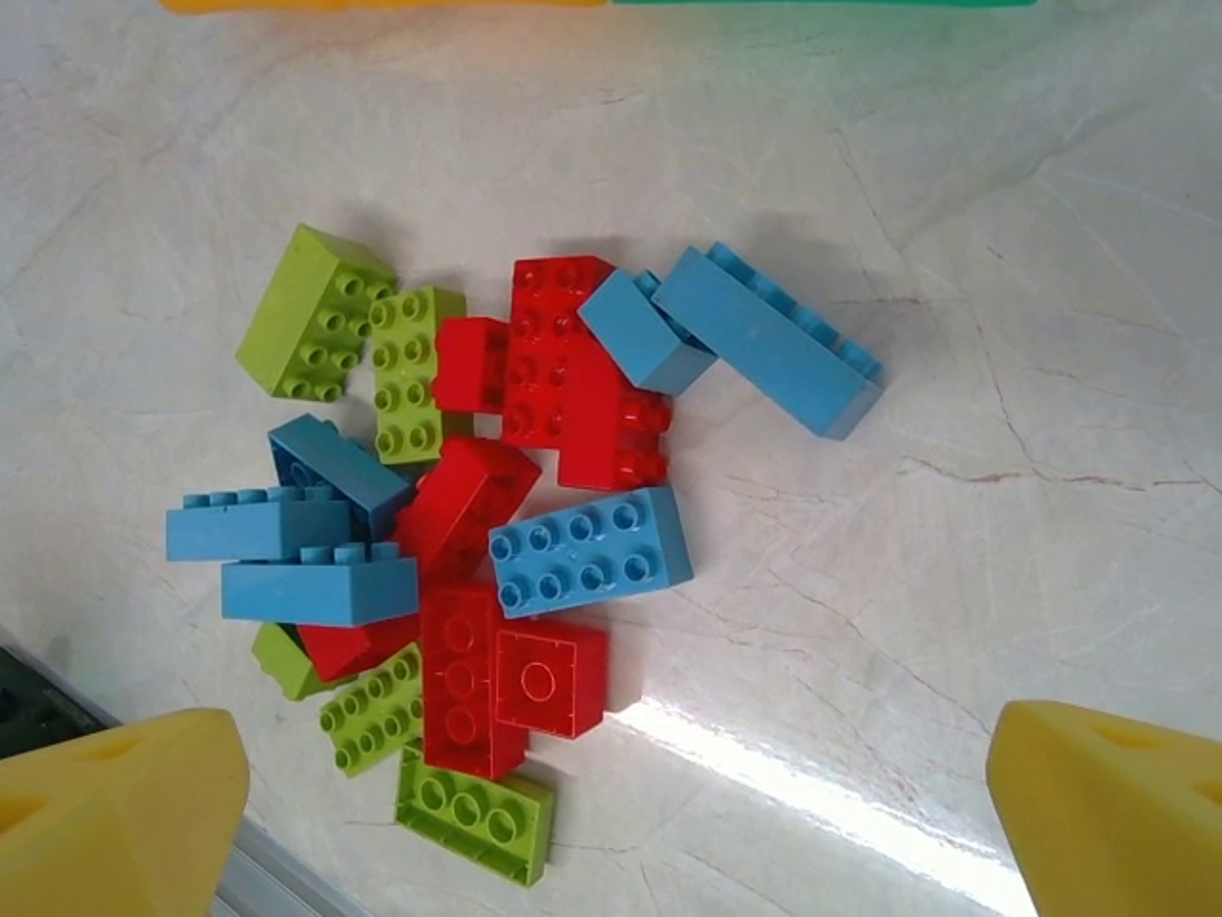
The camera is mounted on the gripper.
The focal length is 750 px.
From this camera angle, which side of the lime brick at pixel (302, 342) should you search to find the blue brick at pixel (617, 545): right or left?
right
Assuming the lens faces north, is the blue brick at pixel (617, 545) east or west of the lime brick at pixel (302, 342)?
east
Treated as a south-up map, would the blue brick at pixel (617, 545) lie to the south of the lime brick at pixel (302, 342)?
no
